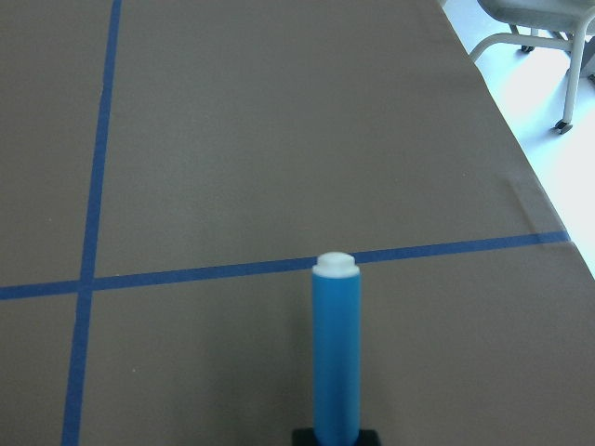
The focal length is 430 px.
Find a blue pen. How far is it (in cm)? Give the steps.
Position in the image: (336, 273)
Edges: (313, 349), (359, 349)
Span in the image = 359 − 313 = 46 px
True span ≈ 2.0 cm
Distance from the camera = focal length × true span ÷ span in the image = 430 × 2.0 ÷ 46 = 18.7 cm
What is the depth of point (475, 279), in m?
0.350
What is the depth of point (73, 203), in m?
0.350
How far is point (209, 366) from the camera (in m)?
0.293
